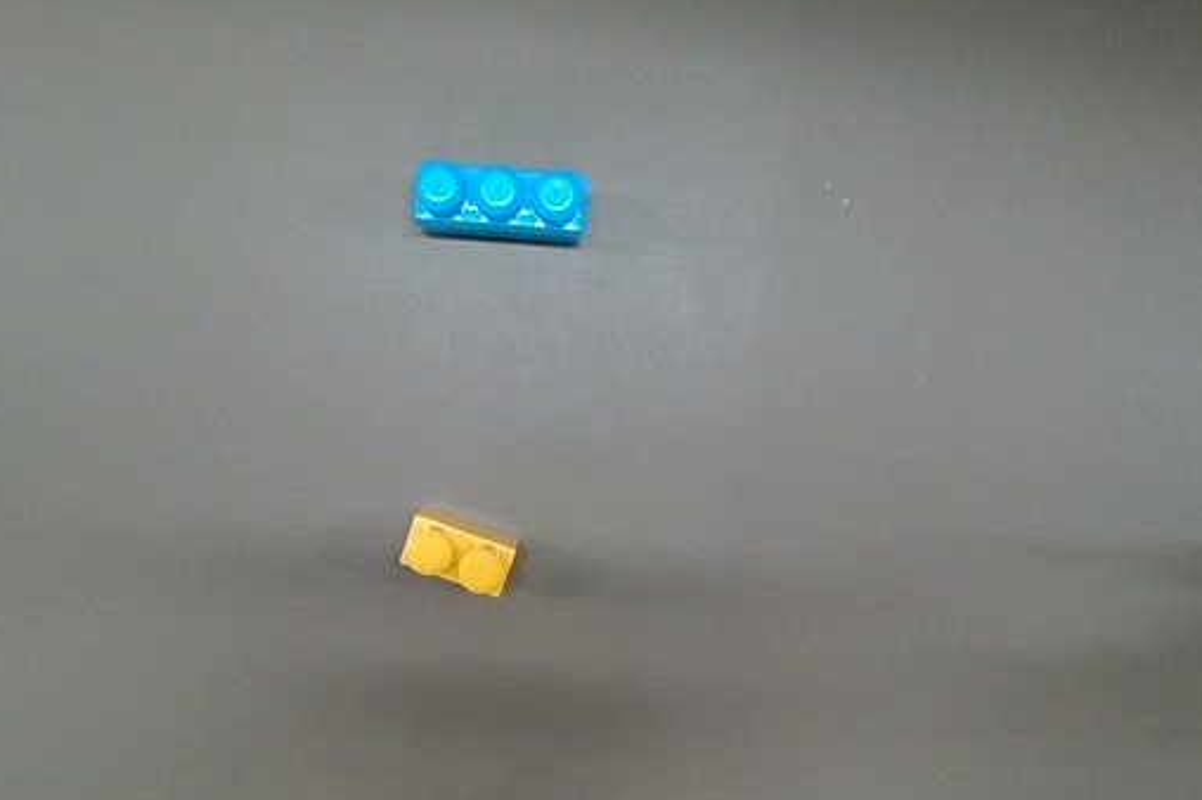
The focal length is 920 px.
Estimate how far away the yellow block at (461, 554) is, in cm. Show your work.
True span ≈ 6.1 cm
Endpoints: (407, 536), (508, 570)
Span in the image = √((508 − 407)² + (570 − 536)²) = 107 px
Depth = focal length × true span ÷ span in the image = 920 × 6.1 ÷ 107 = 52.4 cm
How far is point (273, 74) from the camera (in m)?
0.529
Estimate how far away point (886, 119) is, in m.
0.543
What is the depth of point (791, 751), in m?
0.600
